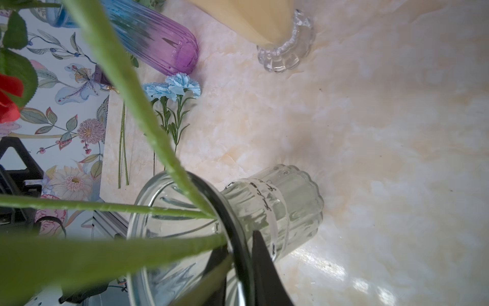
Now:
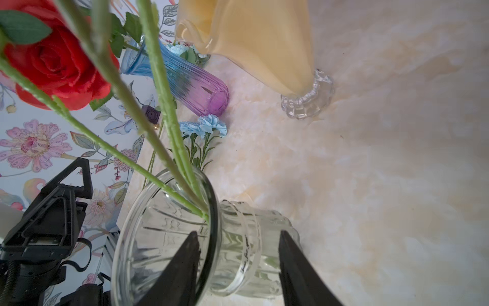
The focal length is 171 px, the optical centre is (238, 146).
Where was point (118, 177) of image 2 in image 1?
[88, 151]
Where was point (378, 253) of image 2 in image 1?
[348, 196]
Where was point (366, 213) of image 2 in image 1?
[340, 163]
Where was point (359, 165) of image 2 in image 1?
[336, 118]
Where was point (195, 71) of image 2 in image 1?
[151, 17]
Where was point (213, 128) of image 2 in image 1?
[185, 89]
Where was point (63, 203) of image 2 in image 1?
moved
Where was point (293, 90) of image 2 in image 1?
[270, 39]
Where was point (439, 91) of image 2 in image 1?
[420, 34]
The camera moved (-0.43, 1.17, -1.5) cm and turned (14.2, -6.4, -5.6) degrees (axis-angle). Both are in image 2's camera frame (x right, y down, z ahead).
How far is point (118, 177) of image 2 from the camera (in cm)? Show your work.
Same point in image 1: (88, 151)
Lens distortion: small
Corrected for the turn = (88, 151) rotated by (-14.2, 6.4, 5.6) degrees = (114, 179)
Disparity in x = 114 - 118 = -4 px, too small to triangulate
Depth ≈ 73.9 cm
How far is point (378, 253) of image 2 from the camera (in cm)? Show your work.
Same point in image 1: (348, 196)
Lens distortion: small, but non-square pixels can throw off triangulation
Depth ≈ 20.6 cm
